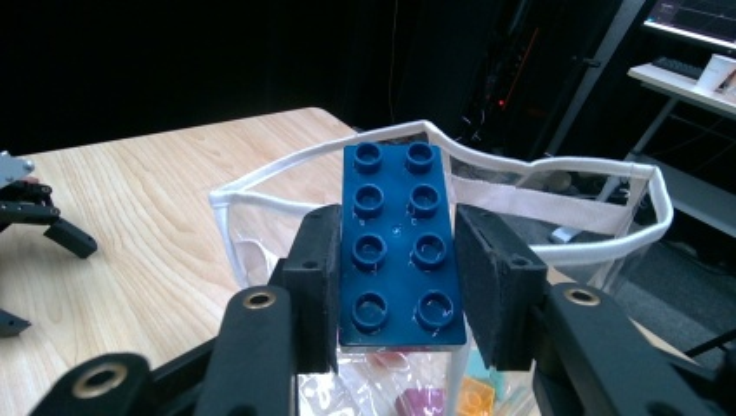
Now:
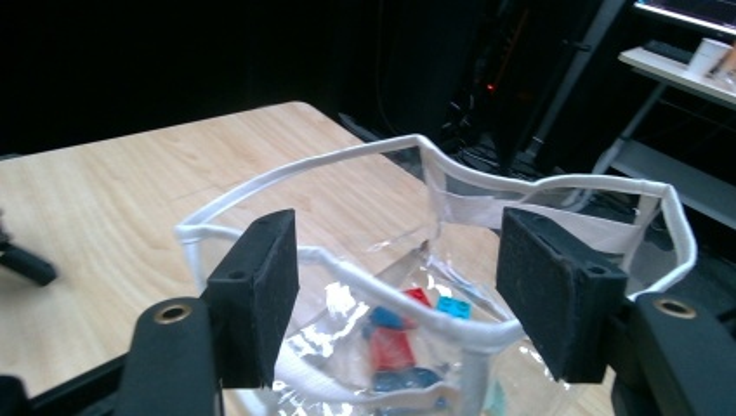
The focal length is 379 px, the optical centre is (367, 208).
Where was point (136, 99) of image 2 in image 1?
[160, 109]
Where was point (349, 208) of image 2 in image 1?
hidden
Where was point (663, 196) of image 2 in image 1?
[650, 177]
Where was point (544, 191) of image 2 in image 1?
[538, 174]
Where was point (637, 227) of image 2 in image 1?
[628, 209]
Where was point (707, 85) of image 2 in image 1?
[716, 99]
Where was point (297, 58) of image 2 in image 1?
[313, 72]
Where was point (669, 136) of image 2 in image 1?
[681, 151]
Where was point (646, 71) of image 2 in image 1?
[657, 87]
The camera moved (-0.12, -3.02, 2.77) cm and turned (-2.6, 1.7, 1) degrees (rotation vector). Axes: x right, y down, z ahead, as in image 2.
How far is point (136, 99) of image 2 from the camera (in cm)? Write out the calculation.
Match in image 1: (160, 109)
Lens distortion: small
Corrected for the turn = (160, 109) rotated by (2.6, -1.7, -1) degrees = (140, 92)
Disparity in y = 92 − 99 = -7 px, too small to triangulate
Depth by eye ≈ 125.0 cm
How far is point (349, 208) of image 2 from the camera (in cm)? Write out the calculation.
Match in image 1: hidden, so can't triangulate
Depth by eye ≈ 48.3 cm
